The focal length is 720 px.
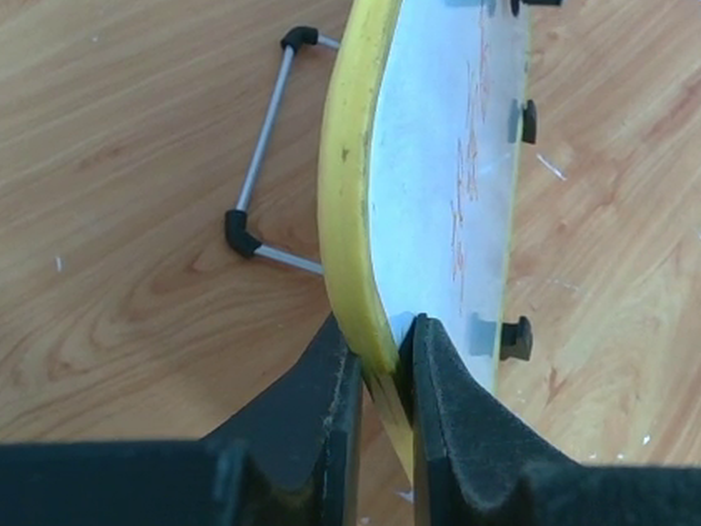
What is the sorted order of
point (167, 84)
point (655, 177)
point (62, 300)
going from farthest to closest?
point (655, 177) > point (167, 84) > point (62, 300)

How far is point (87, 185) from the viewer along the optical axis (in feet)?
1.08

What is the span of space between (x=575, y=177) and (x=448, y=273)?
1.142 feet

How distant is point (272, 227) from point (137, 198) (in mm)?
66

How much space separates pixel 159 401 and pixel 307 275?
0.315 ft

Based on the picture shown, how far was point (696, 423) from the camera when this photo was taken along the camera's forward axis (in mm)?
444

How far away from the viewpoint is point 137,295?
0.32 m

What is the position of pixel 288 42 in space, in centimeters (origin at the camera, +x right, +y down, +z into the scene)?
(-3.5, -12.7, 41.1)

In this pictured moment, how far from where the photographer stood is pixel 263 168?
0.38m

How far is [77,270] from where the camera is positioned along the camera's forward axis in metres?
0.31

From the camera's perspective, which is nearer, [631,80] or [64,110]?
[64,110]

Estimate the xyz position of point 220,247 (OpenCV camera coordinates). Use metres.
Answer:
(-0.061, -0.008, 0.346)

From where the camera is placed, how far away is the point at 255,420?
8.9cm

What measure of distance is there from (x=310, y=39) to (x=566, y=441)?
27.2cm

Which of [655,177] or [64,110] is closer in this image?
[64,110]

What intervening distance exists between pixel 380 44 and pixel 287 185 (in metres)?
0.28

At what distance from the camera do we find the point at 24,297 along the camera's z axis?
29.7cm

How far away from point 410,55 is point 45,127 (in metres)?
0.26

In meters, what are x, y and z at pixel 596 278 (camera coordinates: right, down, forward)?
(0.160, 0.010, 0.458)

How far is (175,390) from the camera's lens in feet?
1.01

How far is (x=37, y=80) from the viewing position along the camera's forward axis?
1.107 ft

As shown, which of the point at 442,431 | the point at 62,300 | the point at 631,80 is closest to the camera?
the point at 442,431
